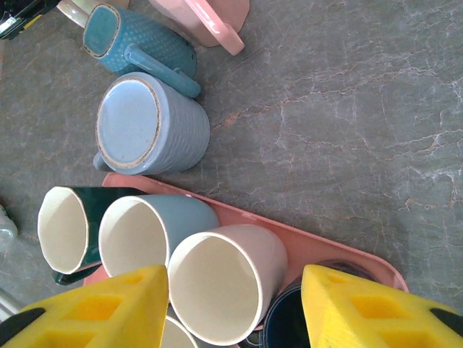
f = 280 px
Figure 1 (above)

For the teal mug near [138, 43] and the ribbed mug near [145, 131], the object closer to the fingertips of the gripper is the ribbed mug.
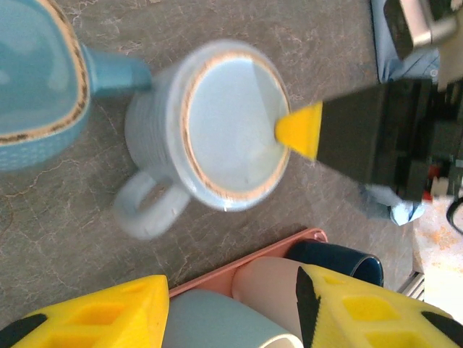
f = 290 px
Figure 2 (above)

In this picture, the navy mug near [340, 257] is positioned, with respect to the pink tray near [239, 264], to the right.
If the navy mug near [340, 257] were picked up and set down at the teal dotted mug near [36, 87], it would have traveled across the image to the left.
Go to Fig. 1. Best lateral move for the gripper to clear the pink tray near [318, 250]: left.
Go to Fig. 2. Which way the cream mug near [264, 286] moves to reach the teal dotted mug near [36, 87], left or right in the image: left.
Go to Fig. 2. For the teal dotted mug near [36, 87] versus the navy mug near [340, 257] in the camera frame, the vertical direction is up.
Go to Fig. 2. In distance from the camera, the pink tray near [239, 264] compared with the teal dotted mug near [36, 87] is farther.
